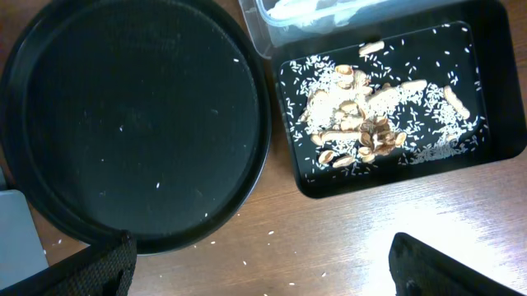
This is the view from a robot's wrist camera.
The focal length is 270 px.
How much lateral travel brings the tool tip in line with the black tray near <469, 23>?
10.3in to the right
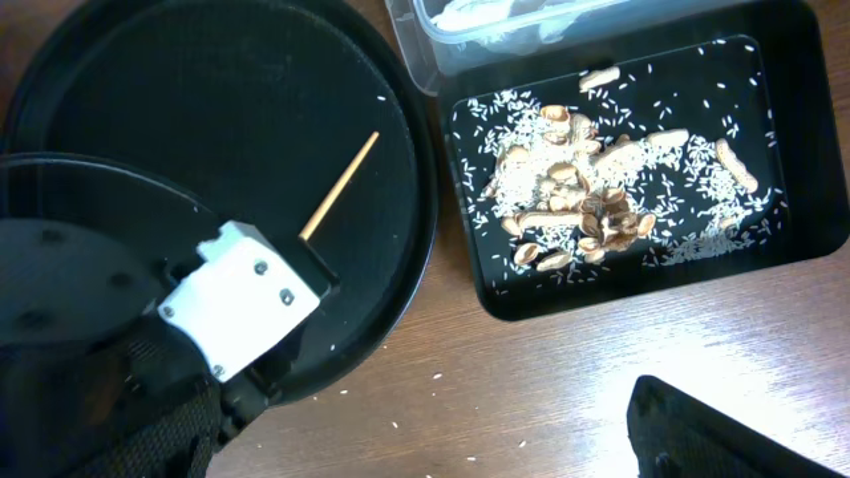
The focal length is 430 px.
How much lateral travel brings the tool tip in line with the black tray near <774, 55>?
10.7in to the right
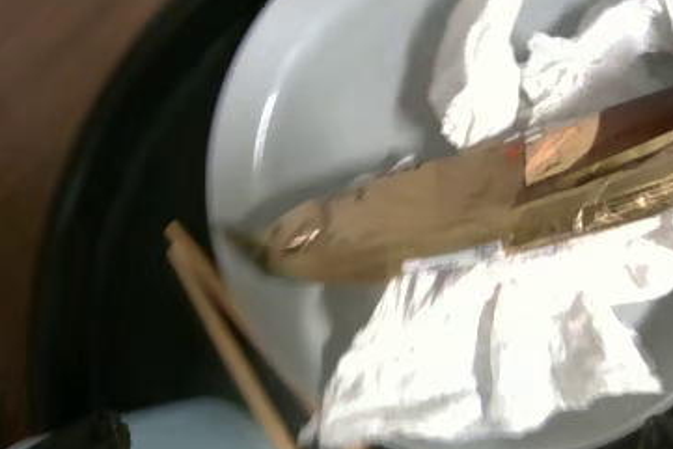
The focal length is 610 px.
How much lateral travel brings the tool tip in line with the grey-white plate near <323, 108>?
0.9in to the left
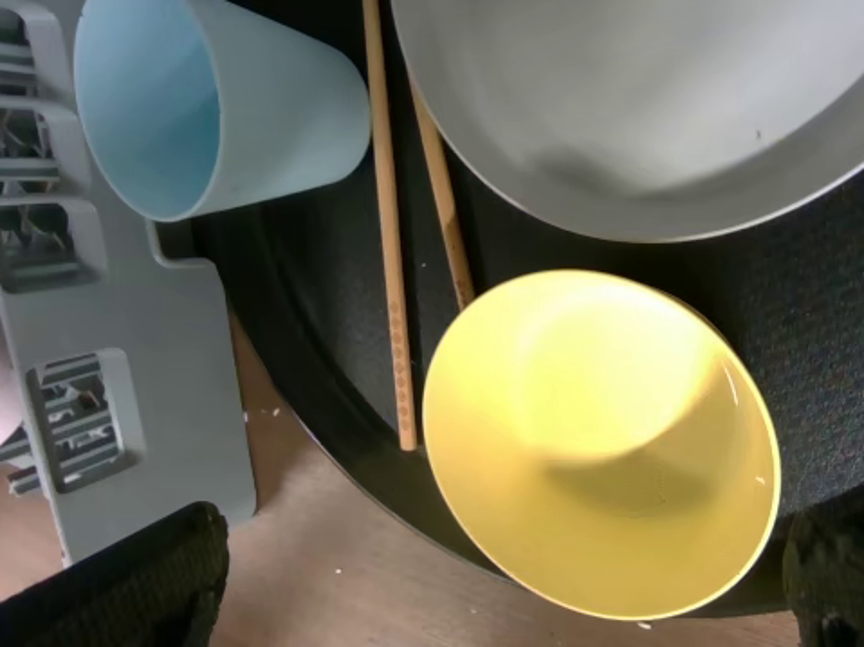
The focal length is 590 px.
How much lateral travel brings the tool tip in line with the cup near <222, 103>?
3.3in to the left
